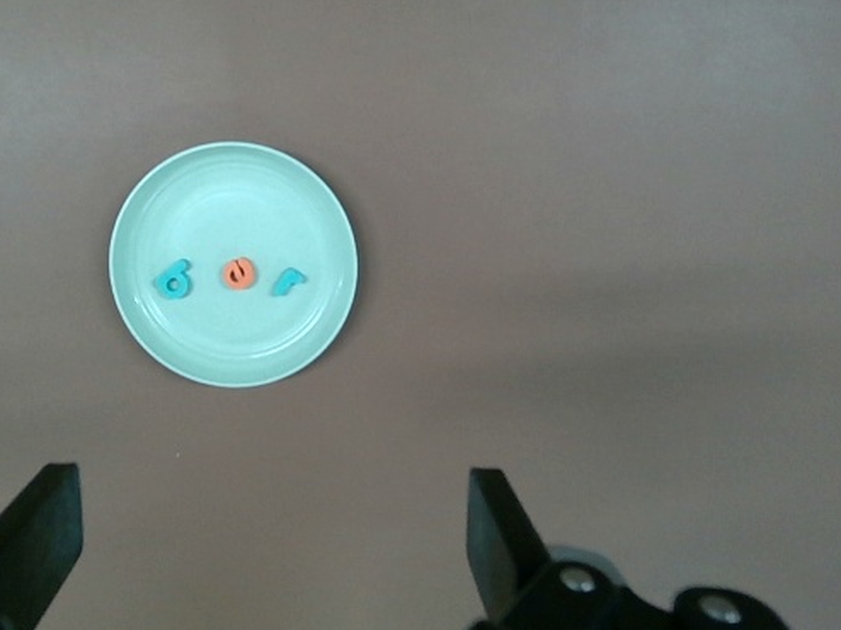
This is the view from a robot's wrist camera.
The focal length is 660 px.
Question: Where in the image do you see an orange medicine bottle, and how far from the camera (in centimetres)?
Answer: Not visible.

